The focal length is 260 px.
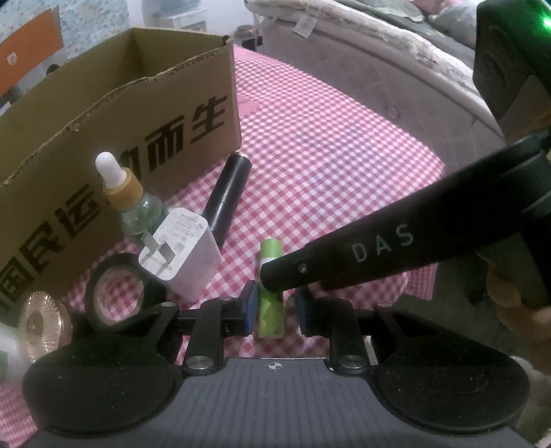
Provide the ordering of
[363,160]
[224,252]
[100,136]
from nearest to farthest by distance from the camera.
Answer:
[100,136] < [224,252] < [363,160]

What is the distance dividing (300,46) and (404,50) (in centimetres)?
29.0

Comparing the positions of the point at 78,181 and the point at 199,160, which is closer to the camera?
the point at 78,181

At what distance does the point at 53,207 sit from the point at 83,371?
125 millimetres

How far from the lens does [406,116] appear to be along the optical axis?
1.571 ft

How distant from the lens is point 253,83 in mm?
297

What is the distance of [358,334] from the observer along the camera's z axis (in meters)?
0.074

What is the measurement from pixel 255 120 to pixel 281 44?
0.518 metres

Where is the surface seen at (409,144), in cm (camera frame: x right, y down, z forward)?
(14.3, -8.6, 24.0)

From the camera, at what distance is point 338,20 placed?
41.4cm

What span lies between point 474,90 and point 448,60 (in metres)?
0.074

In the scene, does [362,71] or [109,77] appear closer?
[109,77]

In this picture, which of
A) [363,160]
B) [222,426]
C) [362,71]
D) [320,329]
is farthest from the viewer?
[362,71]

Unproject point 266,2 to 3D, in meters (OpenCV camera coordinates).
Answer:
(-0.025, -0.583, 0.490)

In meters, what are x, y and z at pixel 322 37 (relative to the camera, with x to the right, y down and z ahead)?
(0.109, -0.437, 0.481)

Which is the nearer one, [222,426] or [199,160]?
[222,426]

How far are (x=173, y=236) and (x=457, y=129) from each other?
0.528m

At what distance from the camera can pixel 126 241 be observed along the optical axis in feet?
0.595

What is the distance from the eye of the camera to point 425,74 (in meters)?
0.364

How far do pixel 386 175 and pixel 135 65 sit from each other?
0.330 metres

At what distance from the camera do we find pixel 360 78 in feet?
1.639

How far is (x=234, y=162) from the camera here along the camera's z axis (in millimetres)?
194

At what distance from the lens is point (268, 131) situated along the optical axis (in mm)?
245
